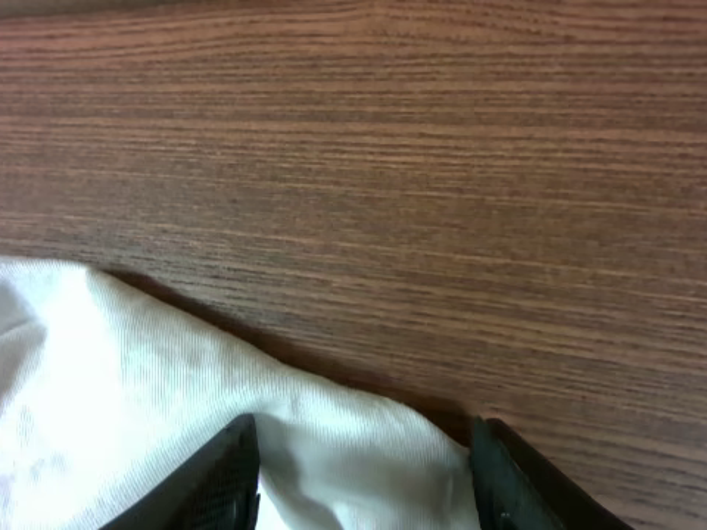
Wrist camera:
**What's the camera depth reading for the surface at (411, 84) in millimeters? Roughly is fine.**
124 mm.

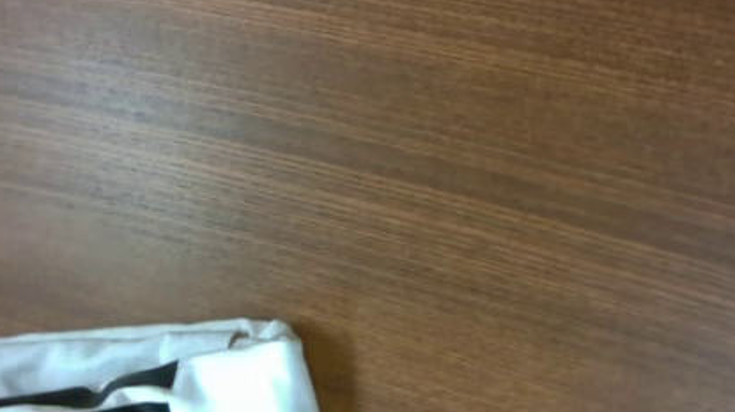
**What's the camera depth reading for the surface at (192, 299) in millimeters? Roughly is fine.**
269 mm.

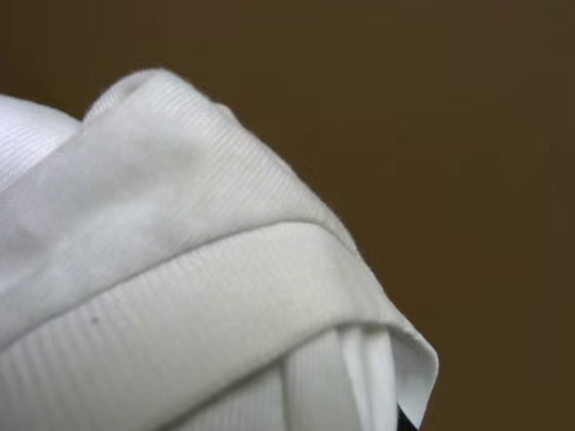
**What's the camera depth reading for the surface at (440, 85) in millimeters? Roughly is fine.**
260 mm.

